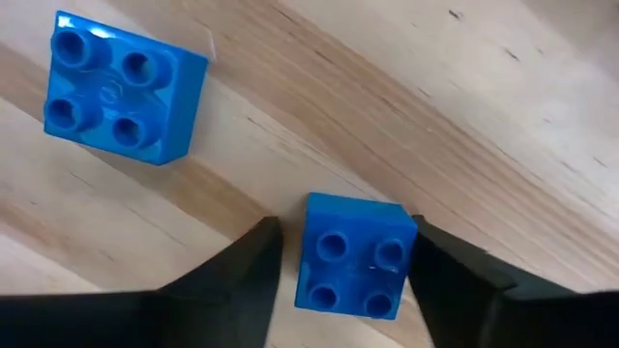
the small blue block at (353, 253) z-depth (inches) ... 3.4
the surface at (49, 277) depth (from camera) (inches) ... 4.2
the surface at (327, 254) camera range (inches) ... 3.4
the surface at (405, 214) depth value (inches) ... 3.7
